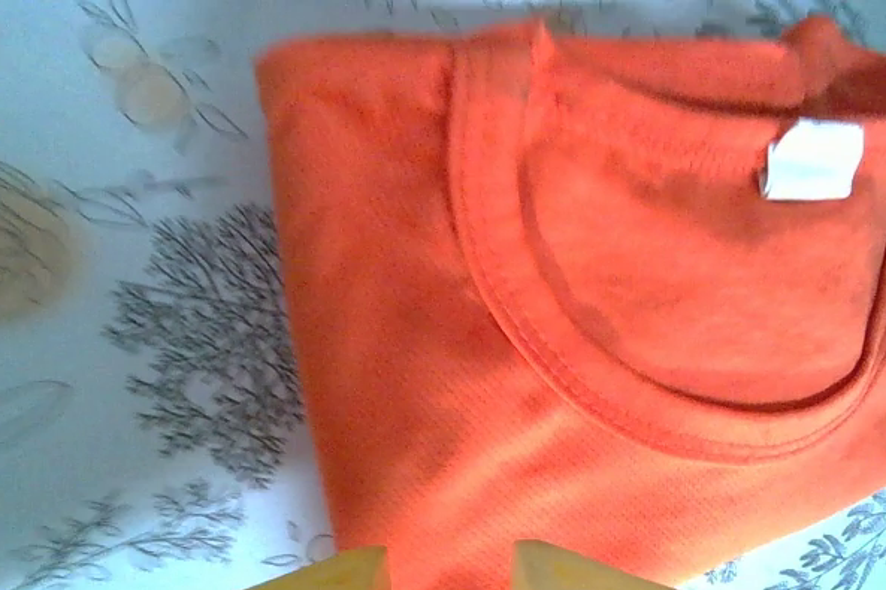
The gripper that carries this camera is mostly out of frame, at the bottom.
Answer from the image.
- gripper lateral delta to the t-shirt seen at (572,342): right 1.0 inches
- alignment offset from the gripper's centerline to the white label: right 3.4 inches, up 2.2 inches
- end effector to the t-shirt axial: 1.7 inches
- Fingers up or down in cam image for the t-shirt: up
- the white label offset from fingertips along pointing direction: 2.9 inches
